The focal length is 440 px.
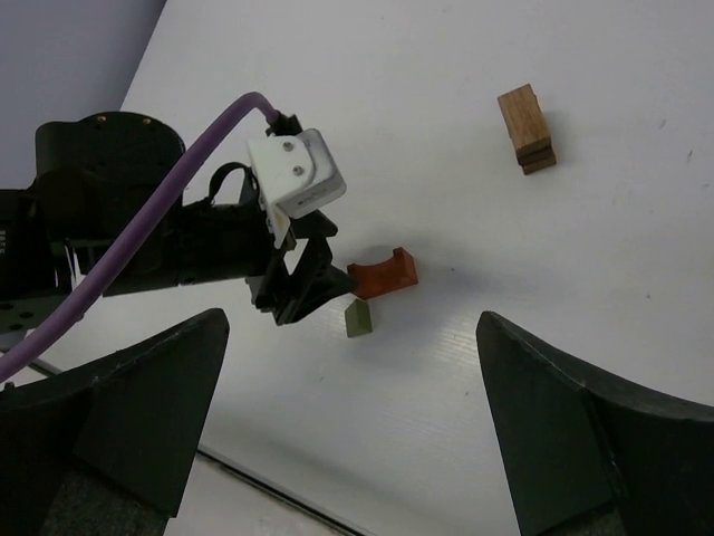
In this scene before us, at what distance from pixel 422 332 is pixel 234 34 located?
0.559m

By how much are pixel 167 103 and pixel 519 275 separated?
2.011 feet

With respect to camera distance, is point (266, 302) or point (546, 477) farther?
point (266, 302)

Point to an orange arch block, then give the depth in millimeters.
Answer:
[383,274], 420 millimeters

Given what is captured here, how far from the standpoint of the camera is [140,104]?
0.736 m

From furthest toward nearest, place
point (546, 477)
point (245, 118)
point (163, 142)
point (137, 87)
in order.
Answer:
point (137, 87), point (245, 118), point (163, 142), point (546, 477)

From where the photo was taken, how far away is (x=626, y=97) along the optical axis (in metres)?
0.386

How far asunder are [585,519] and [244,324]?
0.461 metres

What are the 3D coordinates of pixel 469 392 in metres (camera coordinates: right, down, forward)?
(0.087, 0.109, 0.373)

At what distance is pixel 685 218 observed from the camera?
340 millimetres

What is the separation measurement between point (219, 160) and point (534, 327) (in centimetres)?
46.1

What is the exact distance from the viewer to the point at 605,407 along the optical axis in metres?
0.071

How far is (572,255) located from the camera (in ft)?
1.210

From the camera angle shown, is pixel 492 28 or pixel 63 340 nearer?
pixel 492 28

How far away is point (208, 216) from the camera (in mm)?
293

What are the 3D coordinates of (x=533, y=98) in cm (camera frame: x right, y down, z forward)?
(14.5, -14.4, 37.7)

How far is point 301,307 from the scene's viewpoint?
357mm

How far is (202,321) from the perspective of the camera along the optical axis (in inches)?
5.12

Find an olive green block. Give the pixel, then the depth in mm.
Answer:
(357, 319), 419 mm
